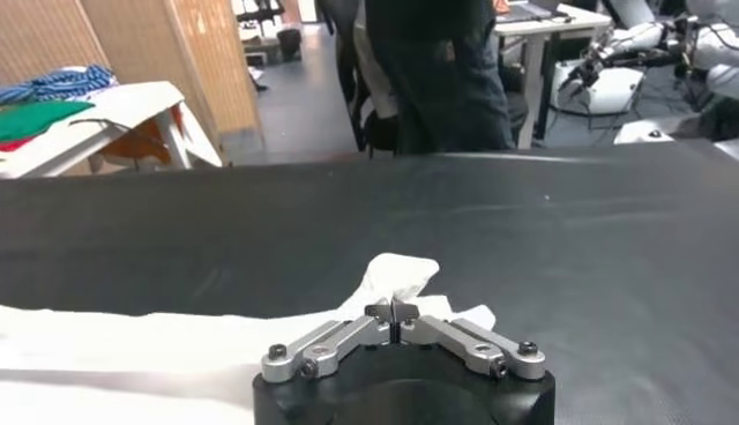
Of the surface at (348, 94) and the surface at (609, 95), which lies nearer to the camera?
the surface at (348, 94)

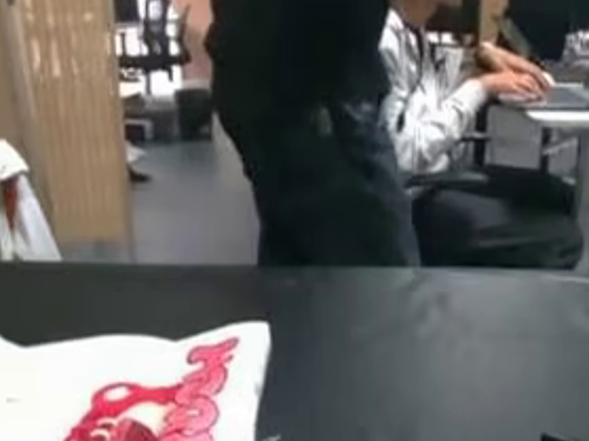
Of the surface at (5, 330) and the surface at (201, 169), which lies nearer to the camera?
the surface at (5, 330)

